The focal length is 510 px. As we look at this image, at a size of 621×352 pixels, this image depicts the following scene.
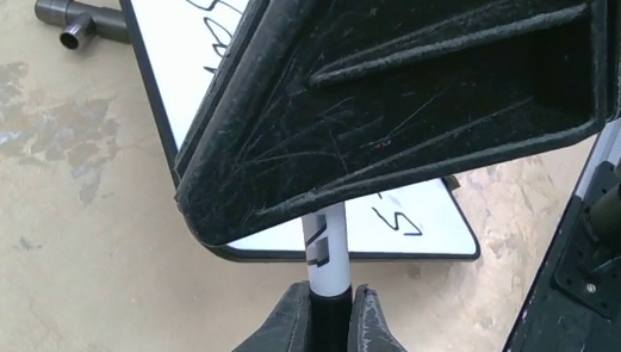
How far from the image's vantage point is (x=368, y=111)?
9.4 cm

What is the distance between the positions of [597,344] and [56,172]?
0.508 metres

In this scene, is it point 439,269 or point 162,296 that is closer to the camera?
point 162,296

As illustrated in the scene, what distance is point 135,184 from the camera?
466 millimetres

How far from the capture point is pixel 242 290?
1.395 feet

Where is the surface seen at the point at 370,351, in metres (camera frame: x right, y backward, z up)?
(0.011, -0.095, -0.033)

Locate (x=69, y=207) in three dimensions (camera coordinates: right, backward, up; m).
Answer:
(-0.197, -0.443, -0.027)

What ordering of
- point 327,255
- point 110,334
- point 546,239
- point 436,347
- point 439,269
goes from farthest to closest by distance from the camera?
1. point 546,239
2. point 439,269
3. point 436,347
4. point 110,334
5. point 327,255

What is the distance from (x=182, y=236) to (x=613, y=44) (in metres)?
0.400

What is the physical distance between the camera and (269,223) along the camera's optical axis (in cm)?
9.8

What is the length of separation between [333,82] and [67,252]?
0.390 m

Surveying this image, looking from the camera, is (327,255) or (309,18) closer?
(309,18)

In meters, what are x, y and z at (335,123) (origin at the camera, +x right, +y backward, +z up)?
(0.005, -0.094, 0.009)

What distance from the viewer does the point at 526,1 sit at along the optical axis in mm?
90

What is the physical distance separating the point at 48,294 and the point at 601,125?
40.9 cm

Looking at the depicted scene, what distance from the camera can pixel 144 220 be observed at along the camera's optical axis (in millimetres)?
447

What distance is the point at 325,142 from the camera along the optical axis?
95 mm

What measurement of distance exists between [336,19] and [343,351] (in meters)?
0.075

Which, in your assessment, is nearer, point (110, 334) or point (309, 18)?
point (309, 18)

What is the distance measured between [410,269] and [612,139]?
1.156ft

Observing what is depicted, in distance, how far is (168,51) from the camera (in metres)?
0.323

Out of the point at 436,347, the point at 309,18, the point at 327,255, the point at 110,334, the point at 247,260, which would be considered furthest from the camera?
the point at 436,347

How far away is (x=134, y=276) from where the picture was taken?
41.8cm
